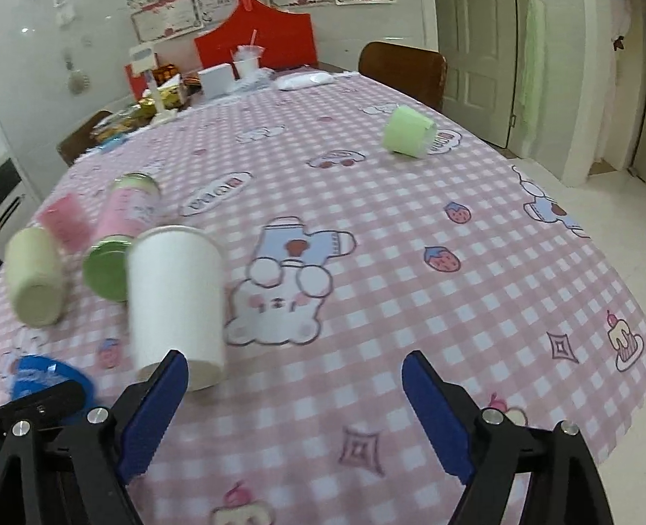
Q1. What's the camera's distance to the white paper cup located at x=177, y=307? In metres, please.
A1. 0.150 metres

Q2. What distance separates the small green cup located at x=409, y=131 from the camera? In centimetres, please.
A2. 31.1 centimetres

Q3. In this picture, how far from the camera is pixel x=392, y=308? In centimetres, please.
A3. 20.2 centimetres

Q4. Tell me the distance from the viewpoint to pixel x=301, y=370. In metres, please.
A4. 0.176 metres

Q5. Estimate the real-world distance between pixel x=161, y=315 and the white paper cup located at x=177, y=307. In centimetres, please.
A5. 1.0 centimetres

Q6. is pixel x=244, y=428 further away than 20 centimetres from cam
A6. no

